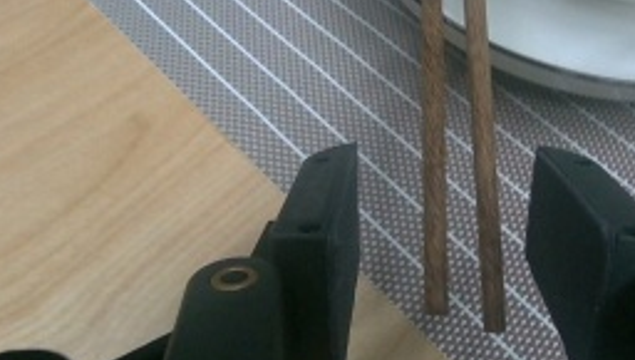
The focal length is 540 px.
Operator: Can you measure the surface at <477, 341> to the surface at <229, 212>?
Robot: Roughly 3.0 inches
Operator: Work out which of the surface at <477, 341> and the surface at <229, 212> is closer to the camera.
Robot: The surface at <477, 341>
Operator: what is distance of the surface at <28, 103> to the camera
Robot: Roughly 7.1 inches
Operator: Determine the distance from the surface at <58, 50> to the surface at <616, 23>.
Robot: Roughly 7.4 inches
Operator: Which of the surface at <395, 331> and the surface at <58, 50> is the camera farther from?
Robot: The surface at <58, 50>
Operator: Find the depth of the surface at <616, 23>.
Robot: Roughly 6.6 inches
